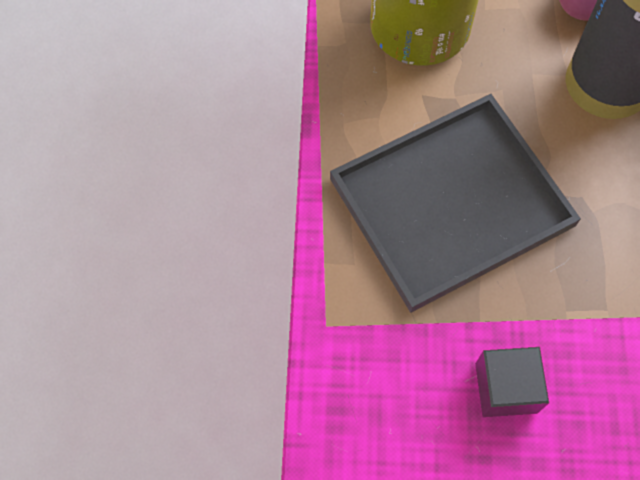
Taking depth into account, the cube at (511, 382) and the tray at (452, 201) are 12.1 cm apart.
In this image, the depth of point (258, 411) is roughly 116.7 cm.
In this image, the depth of the tray at (452, 201) is roughly 51.0 cm.
The distance between the camera and the cube at (511, 382) comes out to 44.1 cm.
The distance between the camera and point (348, 193) comes out to 50.4 cm.
